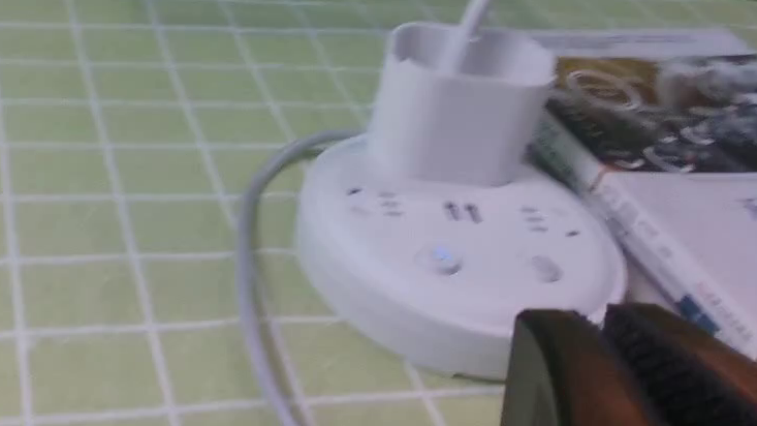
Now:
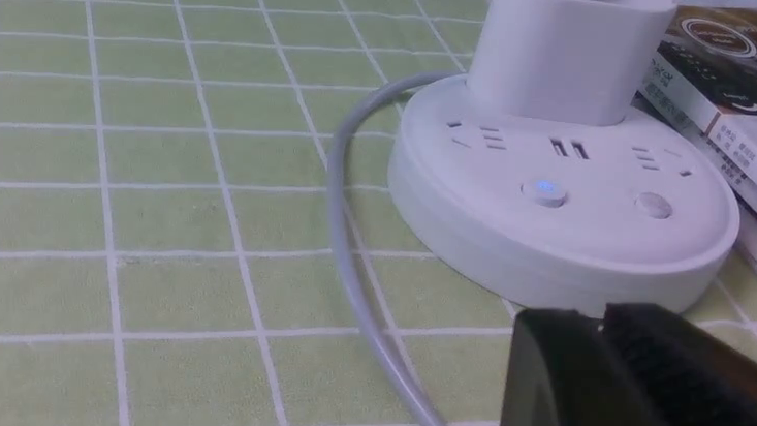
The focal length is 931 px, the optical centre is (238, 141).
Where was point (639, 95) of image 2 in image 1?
[530, 148]
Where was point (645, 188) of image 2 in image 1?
[535, 251]
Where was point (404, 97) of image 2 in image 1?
[310, 155]
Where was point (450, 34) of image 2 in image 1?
[353, 85]
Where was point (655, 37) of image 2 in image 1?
[537, 103]
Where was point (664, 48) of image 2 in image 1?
[550, 104]
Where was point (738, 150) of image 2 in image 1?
[623, 207]
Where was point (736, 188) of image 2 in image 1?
[623, 242]
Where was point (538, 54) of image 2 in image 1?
[431, 119]
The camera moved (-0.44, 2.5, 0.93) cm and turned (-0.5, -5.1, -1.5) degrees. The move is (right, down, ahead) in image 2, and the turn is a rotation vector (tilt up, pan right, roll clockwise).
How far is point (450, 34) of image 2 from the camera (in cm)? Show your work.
Match in image 1: (353, 85)
Lens distortion: small
Corrected for the turn = (353, 85) rotated by (0.5, 5.1, 1.5) degrees = (440, 80)
Parallax in y = 80 - 34 = 46 px
Pixels from centre = 80 - 141 = -61 px
Depth = (focal length × move down - pixels from centre × move ahead) / parallax = (931 × 2.5 - (-61) × 0.93) / 46 = (2327.5 - (-56.73)) / 46 = 2384.23 / 46 = 51.8 cm
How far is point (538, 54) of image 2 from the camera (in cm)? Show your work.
Match in image 1: (431, 119)
Lens distortion: small
Corrected for the turn = (431, 119) rotated by (0.5, 5.1, 1.5) degrees = (520, 117)
Parallax in y = 117 - 54 = 63 px
Pixels from centre = 117 - 141 = -24 px
Depth = (focal length × move down - pixels from centre × move ahead) / parallax = (931 × 2.5 - (-24) × 0.93) / 63 = (2327.5 - (-22.32)) / 63 = 2349.82 / 63 = 37.3 cm
